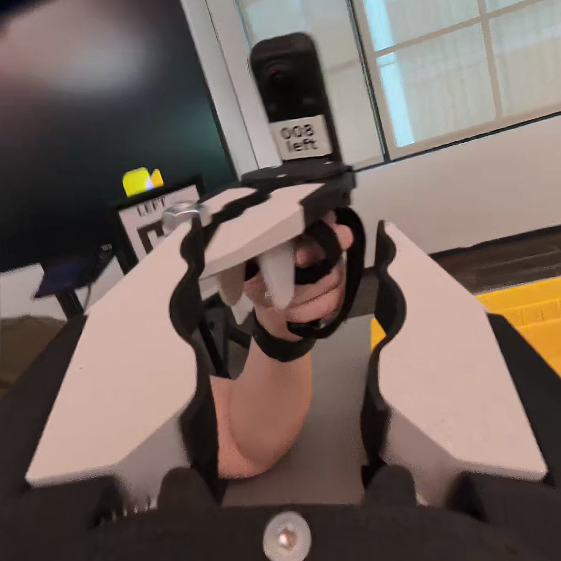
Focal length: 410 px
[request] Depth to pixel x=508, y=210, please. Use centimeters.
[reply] 272 cm
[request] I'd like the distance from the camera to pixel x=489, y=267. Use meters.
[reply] 2.52 m
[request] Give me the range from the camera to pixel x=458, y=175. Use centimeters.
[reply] 270 cm
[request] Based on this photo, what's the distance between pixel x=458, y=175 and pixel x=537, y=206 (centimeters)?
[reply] 56 cm
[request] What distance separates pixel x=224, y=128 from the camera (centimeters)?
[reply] 257 cm
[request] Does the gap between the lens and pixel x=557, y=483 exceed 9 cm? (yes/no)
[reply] No
